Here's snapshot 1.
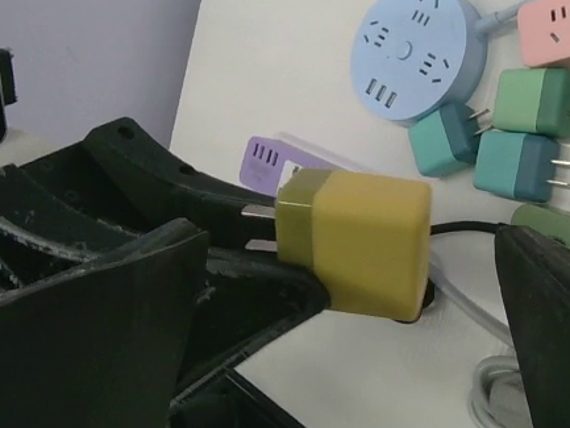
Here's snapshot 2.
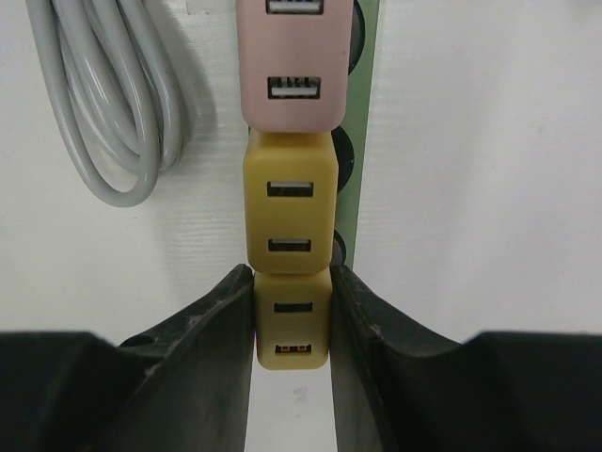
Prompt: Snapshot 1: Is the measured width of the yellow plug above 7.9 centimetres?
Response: no

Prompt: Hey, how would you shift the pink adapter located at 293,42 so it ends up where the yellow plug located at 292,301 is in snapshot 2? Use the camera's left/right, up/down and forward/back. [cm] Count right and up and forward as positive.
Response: [-0.1, -6.5, 3.9]

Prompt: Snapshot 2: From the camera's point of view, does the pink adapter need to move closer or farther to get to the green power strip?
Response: farther

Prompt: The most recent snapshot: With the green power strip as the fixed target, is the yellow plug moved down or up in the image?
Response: up

